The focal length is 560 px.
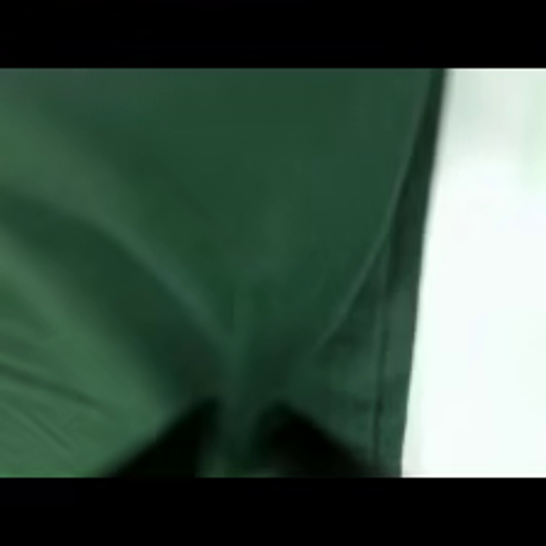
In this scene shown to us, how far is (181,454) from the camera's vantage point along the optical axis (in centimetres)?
14.3
